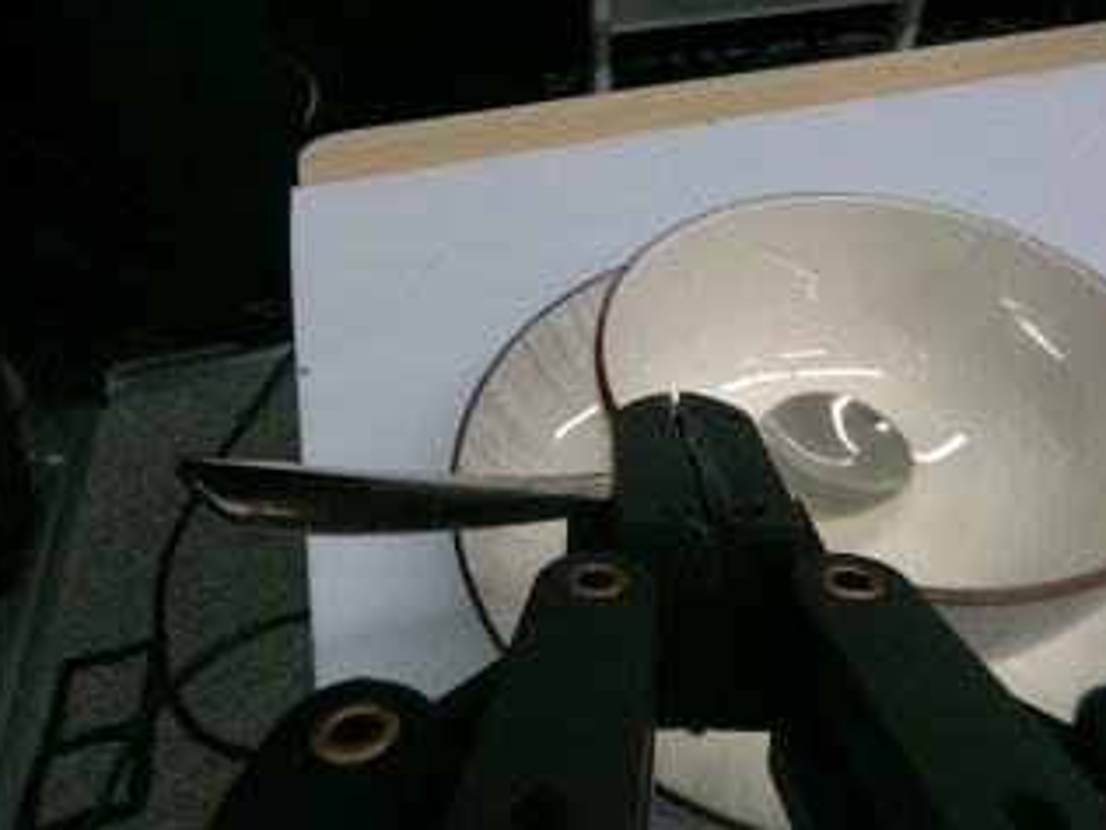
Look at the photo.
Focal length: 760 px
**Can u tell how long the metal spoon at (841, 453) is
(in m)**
Around 0.038 metres

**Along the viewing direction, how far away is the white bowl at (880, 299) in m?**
Around 0.195 metres

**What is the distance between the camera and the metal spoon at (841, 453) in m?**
Around 0.186 metres

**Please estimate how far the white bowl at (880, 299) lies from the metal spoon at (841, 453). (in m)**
Around 0.042 metres

